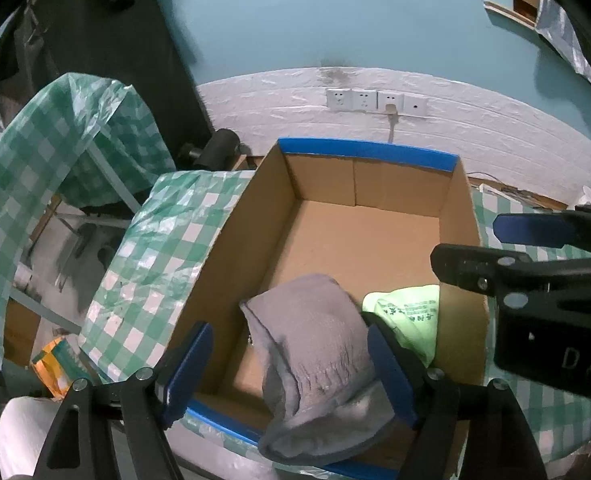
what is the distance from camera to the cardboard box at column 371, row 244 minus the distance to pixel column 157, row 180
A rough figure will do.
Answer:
-16 centimeters
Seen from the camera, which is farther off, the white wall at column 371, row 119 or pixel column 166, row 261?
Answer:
the white wall at column 371, row 119
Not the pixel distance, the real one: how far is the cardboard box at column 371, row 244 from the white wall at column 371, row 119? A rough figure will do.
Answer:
65 centimeters
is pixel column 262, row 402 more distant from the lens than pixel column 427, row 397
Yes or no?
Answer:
yes
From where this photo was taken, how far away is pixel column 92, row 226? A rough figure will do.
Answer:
108 centimeters
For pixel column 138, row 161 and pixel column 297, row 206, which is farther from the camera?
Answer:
pixel column 138, row 161
